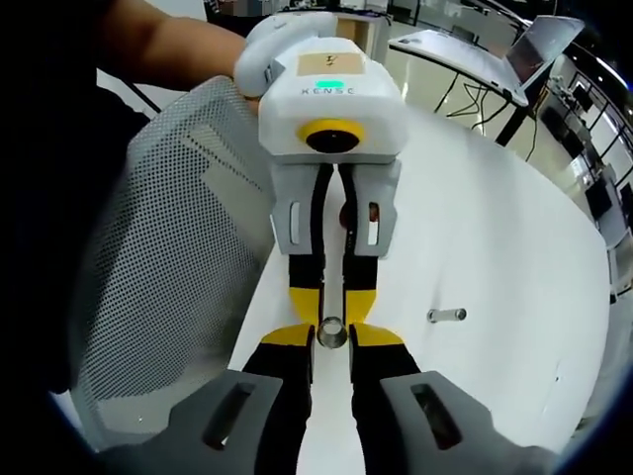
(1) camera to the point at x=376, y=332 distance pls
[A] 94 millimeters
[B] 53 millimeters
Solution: [A] 94 millimeters
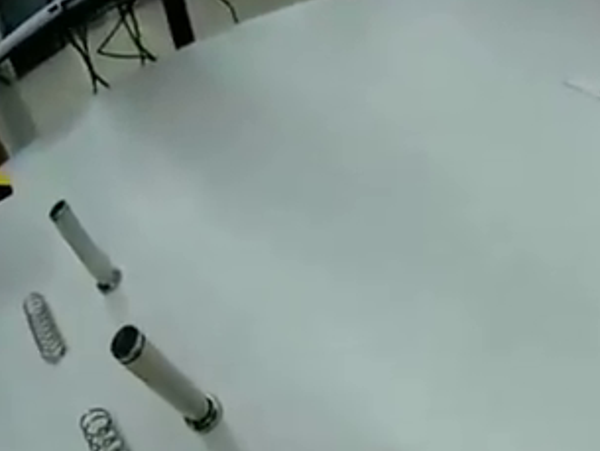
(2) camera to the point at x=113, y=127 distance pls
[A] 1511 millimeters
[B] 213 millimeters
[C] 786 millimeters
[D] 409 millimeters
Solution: [D] 409 millimeters
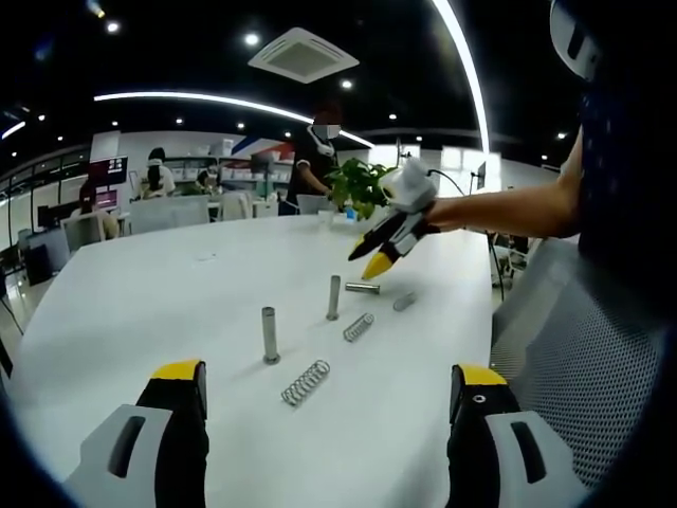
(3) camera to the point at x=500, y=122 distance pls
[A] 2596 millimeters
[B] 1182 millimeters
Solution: [A] 2596 millimeters
